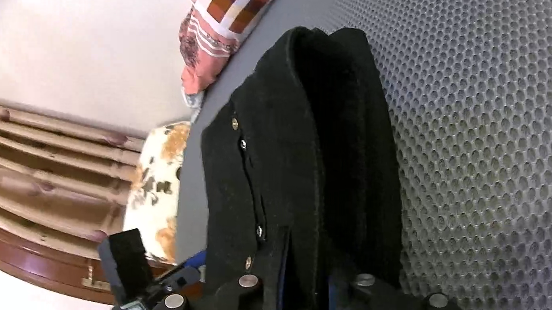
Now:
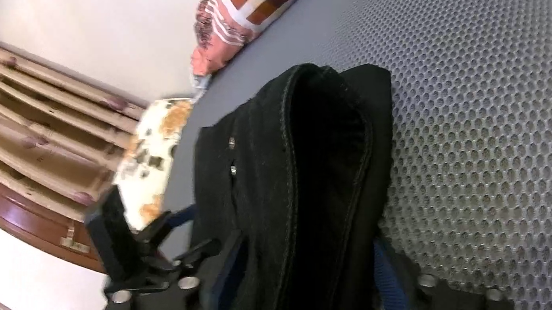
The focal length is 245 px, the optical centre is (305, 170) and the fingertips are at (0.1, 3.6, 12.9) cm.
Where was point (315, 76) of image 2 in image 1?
[307, 38]
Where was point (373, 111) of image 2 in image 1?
[366, 73]
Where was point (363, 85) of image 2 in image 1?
[352, 46]
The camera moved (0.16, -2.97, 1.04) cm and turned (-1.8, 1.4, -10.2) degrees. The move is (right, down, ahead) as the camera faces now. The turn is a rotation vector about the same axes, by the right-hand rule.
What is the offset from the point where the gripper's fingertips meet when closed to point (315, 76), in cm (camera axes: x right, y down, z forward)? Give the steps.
In image 1: (307, 38)
Lens distortion: too large to triangulate
Estimated depth ≈ 11.6 cm
Right of the camera ≈ 0.5 cm
Down from the camera ≈ -4.7 cm
From the fingertips = (right, down, depth) - fingertips = (0.5, -4.7, 11.6) - (0.1, 3.6, 12.9) = (0.4, -8.3, -1.3) cm
Would the fingertips close on that exact spot? no
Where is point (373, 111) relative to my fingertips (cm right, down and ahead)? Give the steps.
In image 1: (366, 73)
Lens distortion: too large to triangulate
Estimated depth ≈ 14.0 cm
Right of the camera ≈ 4.1 cm
Down from the camera ≈ -3.5 cm
From the fingertips = (right, down, depth) - fingertips = (4.1, -3.5, 14.0) - (0.1, 3.6, 12.9) = (4.0, -7.1, 1.1) cm
Would the fingertips close on that exact spot? no
